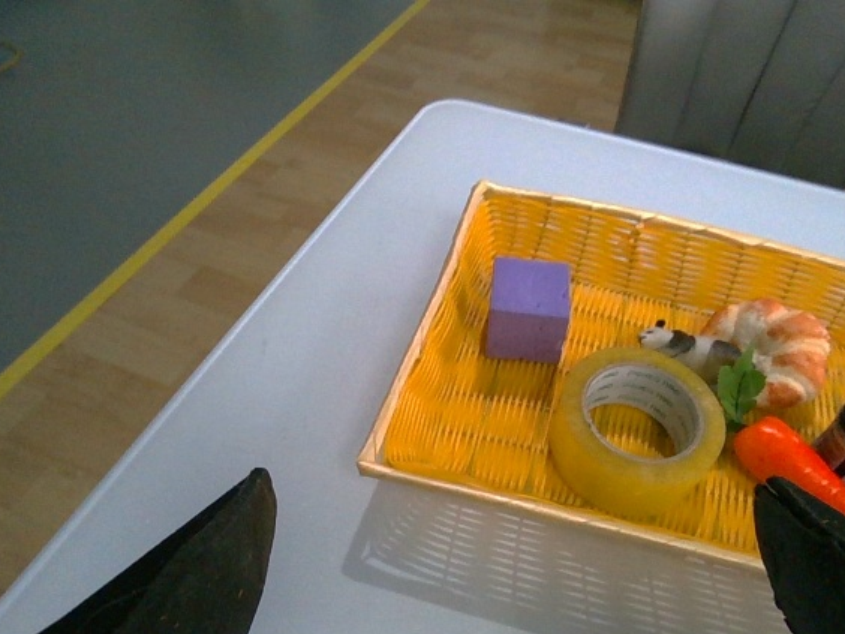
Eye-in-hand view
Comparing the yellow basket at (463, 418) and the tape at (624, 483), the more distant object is the yellow basket.
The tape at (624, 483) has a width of 10cm.
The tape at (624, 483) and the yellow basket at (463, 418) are 13cm apart.
